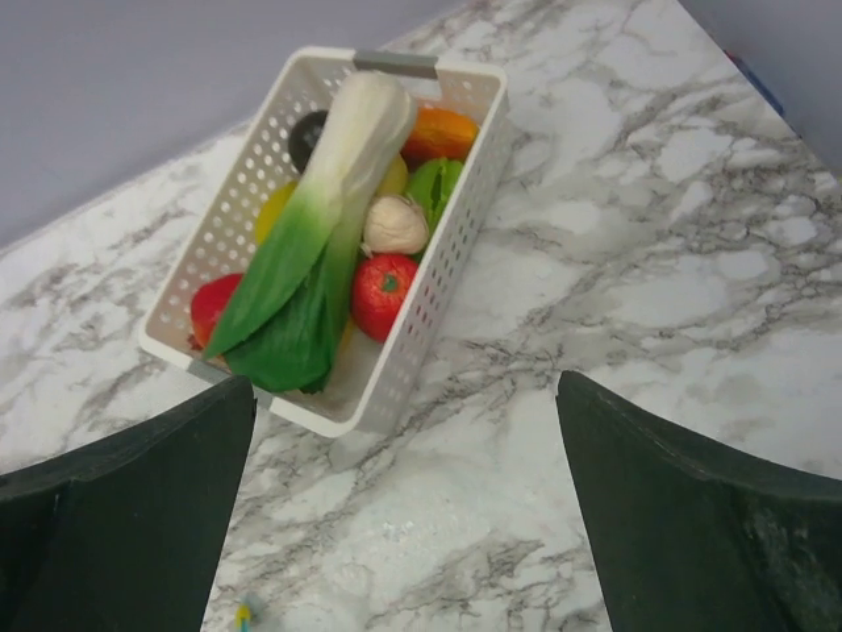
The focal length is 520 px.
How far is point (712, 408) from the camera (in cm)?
34.1
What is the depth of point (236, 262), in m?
0.461
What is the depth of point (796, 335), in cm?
34.1
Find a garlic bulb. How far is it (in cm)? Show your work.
Position in the image: (396, 224)
Edges: (365, 226), (427, 224)
Size in the image = √((427 - 365)² + (226 - 224)²) = 62 px
Physical size ≈ 4.5 cm
Depth = focal length · physical size / size in the image = 520 · 4.5 / 62 = 37.7 cm
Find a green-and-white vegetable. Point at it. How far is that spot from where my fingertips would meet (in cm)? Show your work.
Where the fingertips would meet: at (403, 387), depth ≈ 14.9 cm
Green-and-white vegetable: at (284, 316), depth ≈ 34.5 cm
Ahead = object depth - fingertip depth = 34.5 - 14.9 = 19.6 cm
Right of the fingertips ≈ -8.7 cm
Down from the fingertips ≈ -2.1 cm
Total distance = √(ahead² + right² + down²) = √(19.6² + (-8.7)² + (-2.1)²) = 21.5 cm
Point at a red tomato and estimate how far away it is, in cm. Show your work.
Position in the image: (384, 277)
Edges: (360, 329), (394, 254)
Size in the image = √((394 - 360)² + (329 - 254)²) = 82 px
Physical size ≈ 6.0 cm
Depth = focal length · physical size / size in the image = 520 · 6.0 / 82 = 38.0 cm
